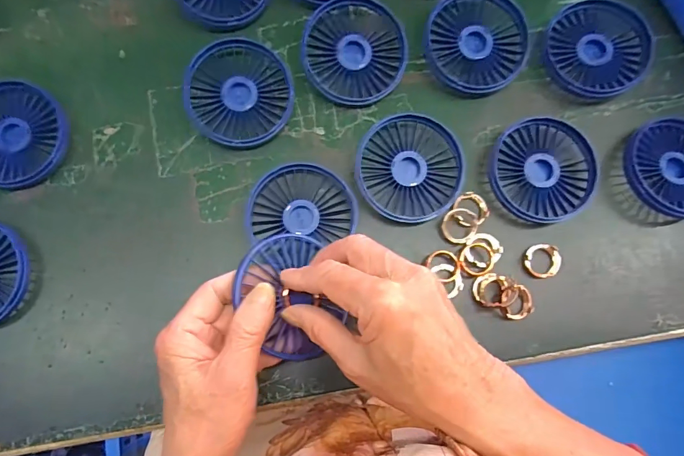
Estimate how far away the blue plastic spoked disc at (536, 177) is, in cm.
35.1
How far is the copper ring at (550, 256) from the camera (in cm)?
34.4
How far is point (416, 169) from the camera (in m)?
0.339
